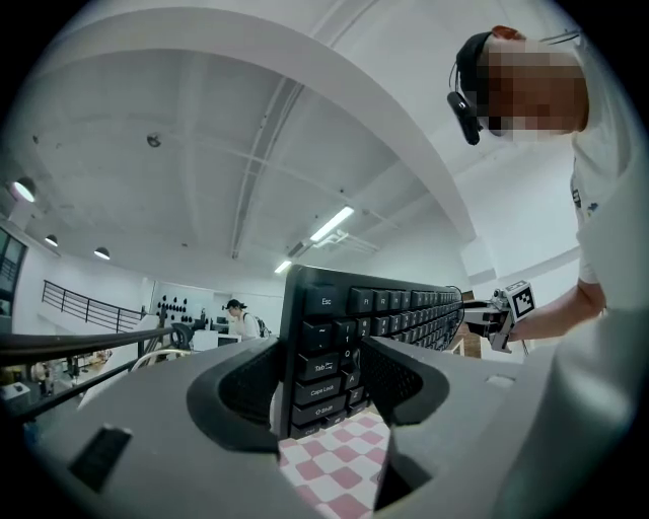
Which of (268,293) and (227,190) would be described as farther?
(268,293)

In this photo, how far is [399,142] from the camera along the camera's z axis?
776 mm

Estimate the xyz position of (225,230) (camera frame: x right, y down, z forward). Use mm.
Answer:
(-3003, -933, 4082)

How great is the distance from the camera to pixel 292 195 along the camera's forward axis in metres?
2.94

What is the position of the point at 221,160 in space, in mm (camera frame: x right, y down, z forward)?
(-1853, -1799, 2128)

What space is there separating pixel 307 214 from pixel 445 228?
296.0 centimetres

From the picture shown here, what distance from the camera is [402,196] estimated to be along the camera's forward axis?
2.75 m

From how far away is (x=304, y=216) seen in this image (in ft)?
11.61

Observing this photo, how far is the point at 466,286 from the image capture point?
6.862 ft

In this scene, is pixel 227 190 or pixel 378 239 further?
pixel 378 239

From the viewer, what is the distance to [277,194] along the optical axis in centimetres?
289.4

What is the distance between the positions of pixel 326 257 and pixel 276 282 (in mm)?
2623

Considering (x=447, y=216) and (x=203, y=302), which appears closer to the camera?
(x=447, y=216)

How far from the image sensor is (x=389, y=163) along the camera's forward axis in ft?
7.09

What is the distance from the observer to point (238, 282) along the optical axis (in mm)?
5671

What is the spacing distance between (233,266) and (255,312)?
2.08 metres

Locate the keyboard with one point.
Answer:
(334, 345)

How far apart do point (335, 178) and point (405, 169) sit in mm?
1225
